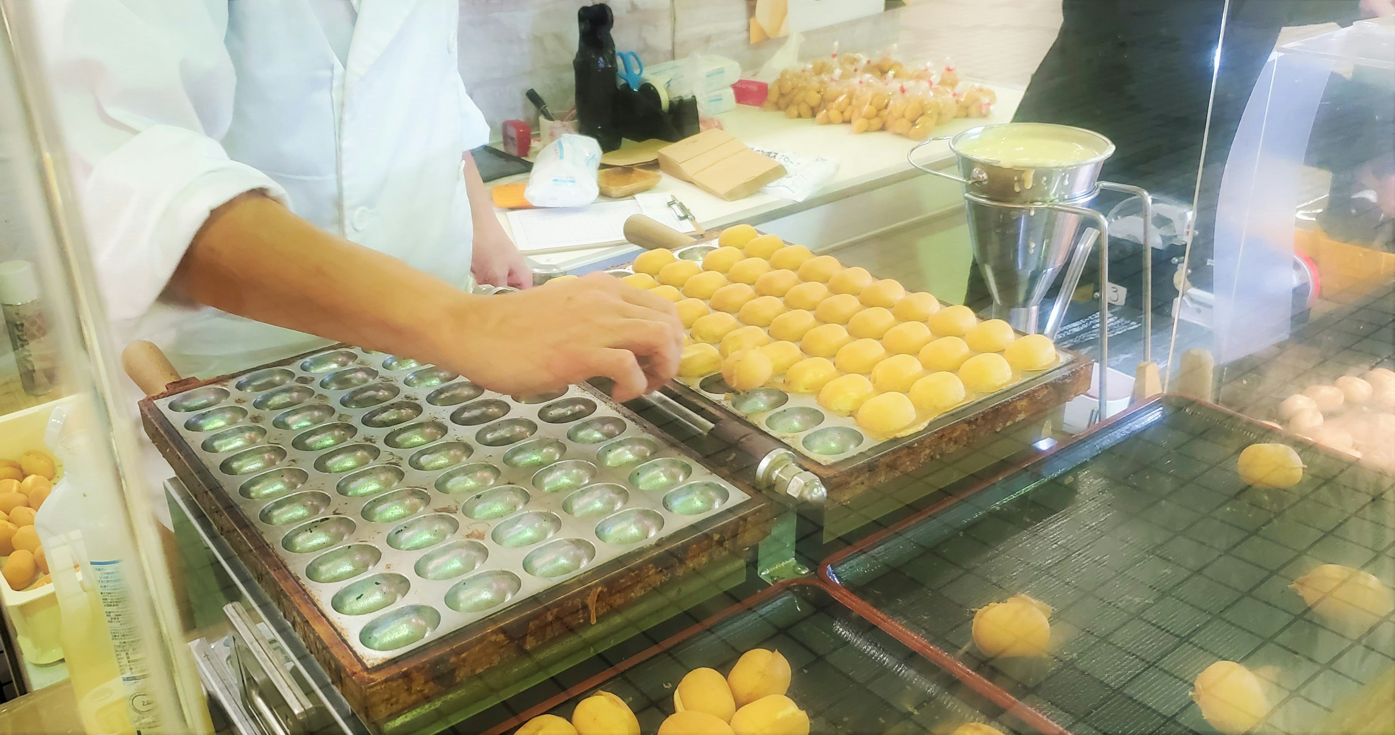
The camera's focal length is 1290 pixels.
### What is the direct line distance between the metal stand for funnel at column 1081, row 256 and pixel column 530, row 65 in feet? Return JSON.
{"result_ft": 2.2}

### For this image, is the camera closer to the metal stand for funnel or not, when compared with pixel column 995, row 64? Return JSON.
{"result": true}

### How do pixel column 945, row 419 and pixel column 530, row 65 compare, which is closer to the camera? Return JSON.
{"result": "pixel column 945, row 419"}

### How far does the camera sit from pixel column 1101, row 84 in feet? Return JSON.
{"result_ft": 4.2}

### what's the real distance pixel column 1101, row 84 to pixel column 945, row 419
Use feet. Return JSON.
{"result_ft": 1.8}

